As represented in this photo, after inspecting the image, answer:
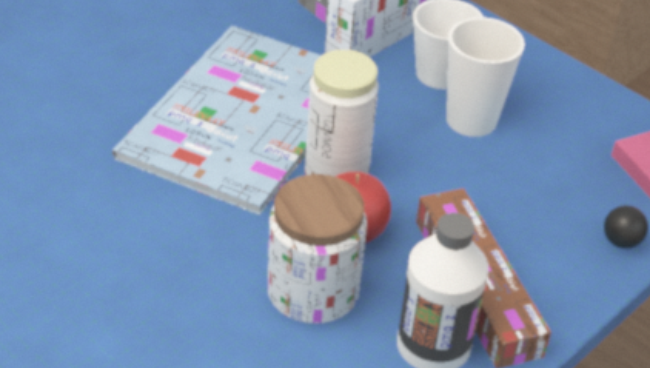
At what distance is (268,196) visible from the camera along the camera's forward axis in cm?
117.5

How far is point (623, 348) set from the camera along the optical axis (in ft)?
7.12

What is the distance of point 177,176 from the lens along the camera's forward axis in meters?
1.19

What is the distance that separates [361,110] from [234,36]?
0.30m

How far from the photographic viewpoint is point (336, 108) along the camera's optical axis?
1.11 metres

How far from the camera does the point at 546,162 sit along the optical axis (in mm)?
1246

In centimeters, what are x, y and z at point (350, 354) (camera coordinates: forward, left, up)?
(104.2, -2.3, -15.2)

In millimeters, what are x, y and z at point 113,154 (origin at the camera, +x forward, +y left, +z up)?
(1209, 217, 30)

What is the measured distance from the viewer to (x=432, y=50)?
1287 mm

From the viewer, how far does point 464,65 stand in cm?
120.3

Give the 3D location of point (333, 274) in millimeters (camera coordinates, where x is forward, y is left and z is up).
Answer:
(1019, -7, -79)

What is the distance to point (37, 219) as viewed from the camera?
1.14 meters

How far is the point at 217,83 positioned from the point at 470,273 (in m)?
0.45

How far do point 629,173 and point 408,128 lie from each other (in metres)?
0.24

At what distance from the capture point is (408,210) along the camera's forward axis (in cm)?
118.2
